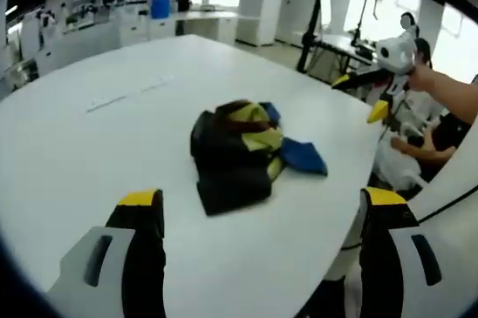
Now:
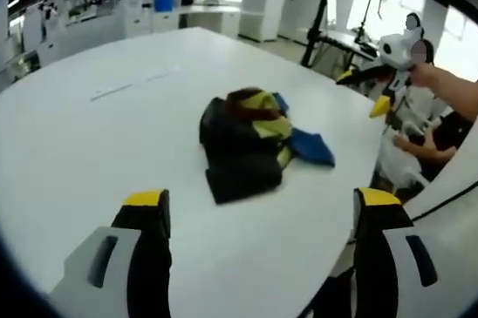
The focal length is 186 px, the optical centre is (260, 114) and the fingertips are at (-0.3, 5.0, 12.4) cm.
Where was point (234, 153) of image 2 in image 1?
[223, 167]
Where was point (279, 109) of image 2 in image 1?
[269, 120]
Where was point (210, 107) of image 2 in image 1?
[200, 121]
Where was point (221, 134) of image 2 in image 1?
[210, 147]
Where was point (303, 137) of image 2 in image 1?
[294, 147]
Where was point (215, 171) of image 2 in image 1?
[206, 184]
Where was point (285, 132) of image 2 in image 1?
[275, 144]
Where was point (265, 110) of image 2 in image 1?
[254, 122]
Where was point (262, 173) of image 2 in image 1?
[253, 184]
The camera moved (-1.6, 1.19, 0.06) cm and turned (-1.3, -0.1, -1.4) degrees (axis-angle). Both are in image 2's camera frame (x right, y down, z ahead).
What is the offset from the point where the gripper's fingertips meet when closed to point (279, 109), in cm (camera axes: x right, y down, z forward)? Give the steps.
Match in image 1: (269, 120)
Lens distortion: small
Corrected for the turn = (269, 120) rotated by (1.3, 0.1, 1.4) degrees = (269, 116)
Shift in x = 269 - 279 = -10 px
Pixels from centre = 269 - 260 = 9 px
Depth = (focal length * move right - pixels from centre * move ahead) / shift = (186 * (-1.6) - 9 * 0.06) / (-10) = (-297.6 - 0.54) / (-10) = -298.14 / (-10) = 29.8 cm
Right of the camera = (x - centre x) * depth / focal length = (279 - 260) * 29.8 / 186 = 3.0 cm
Down from the camera = (y - centre y) * depth / focal length = (109 - 114) * 29.8 / 186 = -0.8 cm
Offset = (right, down, depth) - fingertips = (3.0, -0.8, 29.8) - (-0.3, 5.0, 12.4) = (3.3, -5.8, 17.4) cm
Would closing now pinch that exact spot? no
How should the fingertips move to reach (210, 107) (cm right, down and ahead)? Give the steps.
Match in image 1: (200, 121)
Lens distortion: small
Corrected for the turn = (200, 121) rotated by (1.3, 0.1, 1.4) degrees = (200, 115)
Shift in x = 200 - 210 = -10 px
Pixels from centre = 200 - 260 = -60 px
Depth = (focal length * move right - pixels from centre * move ahead) / shift = (186 * (-1.6) - (-60) * 0.06) / (-10) = (-297.6 - (-3.6)) / (-10) = -294 / (-10) = 29.4 cm
Right of the camera = (x - centre x) * depth / focal length = (210 - 260) * 29.4 / 186 = -7.9 cm
Down from the camera = (y - centre y) * depth / focal length = (107 - 114) * 29.4 / 186 = -1.1 cm
Offset = (right, down, depth) - fingertips = (-7.9, -1.1, 29.4) - (-0.3, 5.0, 12.4) = (-7.6, -6.1, 17.0) cm
Would closing now pinch that exact spot? no
